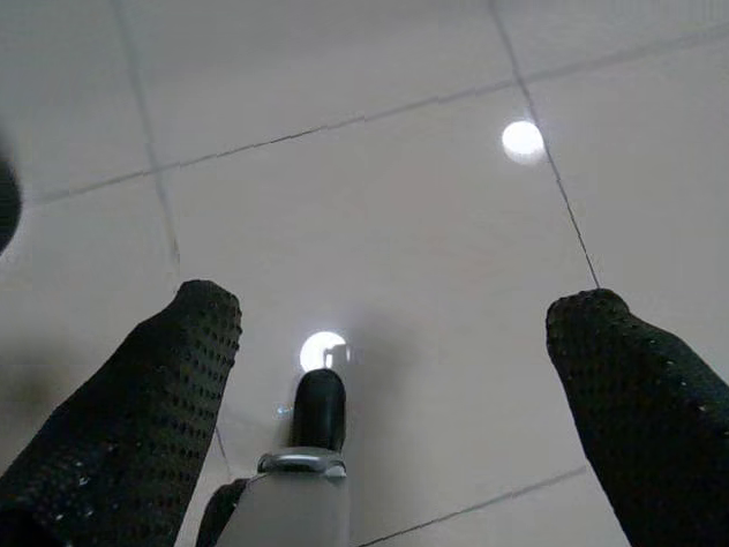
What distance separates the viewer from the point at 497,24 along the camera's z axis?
718 mm

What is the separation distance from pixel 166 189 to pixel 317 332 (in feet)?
0.95

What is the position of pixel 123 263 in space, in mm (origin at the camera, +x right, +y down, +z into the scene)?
(-326, -14, 628)

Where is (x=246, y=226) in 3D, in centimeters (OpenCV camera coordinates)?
(-16.4, -6.6, 64.6)

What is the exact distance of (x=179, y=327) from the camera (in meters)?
0.08

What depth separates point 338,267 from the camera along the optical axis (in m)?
0.65

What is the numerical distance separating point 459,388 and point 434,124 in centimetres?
38.0

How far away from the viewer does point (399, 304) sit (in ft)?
2.11

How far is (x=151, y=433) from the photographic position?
65 millimetres

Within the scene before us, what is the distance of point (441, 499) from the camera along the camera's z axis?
2.007 feet

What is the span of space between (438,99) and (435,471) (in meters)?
0.53

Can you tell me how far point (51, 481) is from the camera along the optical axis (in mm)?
64

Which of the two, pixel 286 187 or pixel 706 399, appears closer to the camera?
pixel 706 399

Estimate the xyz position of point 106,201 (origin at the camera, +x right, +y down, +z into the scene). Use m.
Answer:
(-0.355, -0.100, 0.638)

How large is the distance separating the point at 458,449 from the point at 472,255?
0.862 ft

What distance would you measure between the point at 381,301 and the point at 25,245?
48.4 cm

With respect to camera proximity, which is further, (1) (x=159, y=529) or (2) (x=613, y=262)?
(2) (x=613, y=262)

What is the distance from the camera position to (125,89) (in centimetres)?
66.3

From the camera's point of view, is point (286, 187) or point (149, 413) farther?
point (286, 187)

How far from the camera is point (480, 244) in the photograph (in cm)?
66.3

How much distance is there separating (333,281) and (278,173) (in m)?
0.17
